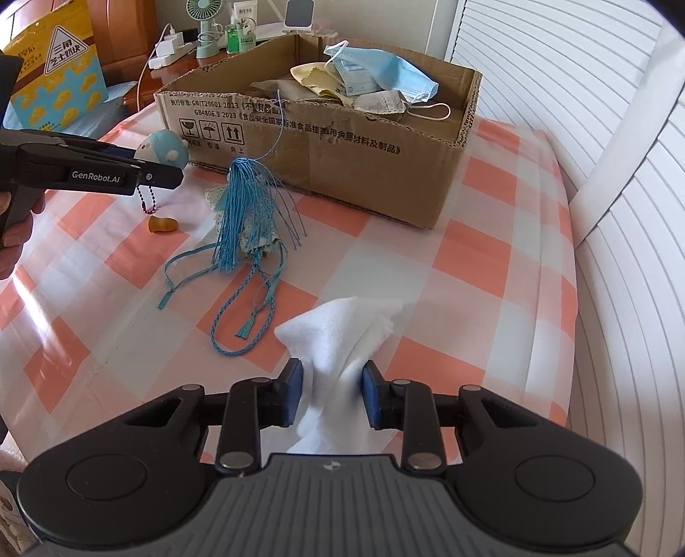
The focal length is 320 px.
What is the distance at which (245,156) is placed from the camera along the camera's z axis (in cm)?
23.1

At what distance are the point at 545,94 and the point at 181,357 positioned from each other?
57.7 centimetres

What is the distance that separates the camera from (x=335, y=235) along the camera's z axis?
0.224 m

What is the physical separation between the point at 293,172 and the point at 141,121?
0.268 metres

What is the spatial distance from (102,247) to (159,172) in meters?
0.083

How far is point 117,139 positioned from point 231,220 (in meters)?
0.268

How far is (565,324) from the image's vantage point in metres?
0.189

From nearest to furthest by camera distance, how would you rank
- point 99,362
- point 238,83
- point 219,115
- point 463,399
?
point 463,399
point 99,362
point 219,115
point 238,83

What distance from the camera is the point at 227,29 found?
0.554 m

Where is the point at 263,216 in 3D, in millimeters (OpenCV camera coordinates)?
(-44, -50, 197)

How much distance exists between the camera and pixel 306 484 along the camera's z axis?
4.9 cm

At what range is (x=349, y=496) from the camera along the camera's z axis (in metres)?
0.046

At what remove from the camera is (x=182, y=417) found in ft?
0.226

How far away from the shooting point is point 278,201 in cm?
23.9

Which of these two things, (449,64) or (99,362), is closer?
(99,362)

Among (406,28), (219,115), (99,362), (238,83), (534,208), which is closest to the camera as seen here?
(99,362)

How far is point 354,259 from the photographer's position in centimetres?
21.3

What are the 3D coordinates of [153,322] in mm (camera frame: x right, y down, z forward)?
(-113, 18, 180)

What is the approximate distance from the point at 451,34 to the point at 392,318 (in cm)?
94.9

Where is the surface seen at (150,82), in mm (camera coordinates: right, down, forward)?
(-427, -499, 536)

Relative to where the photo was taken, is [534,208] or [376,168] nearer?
[376,168]

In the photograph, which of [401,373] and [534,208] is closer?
[401,373]

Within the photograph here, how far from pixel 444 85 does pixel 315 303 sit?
0.331m
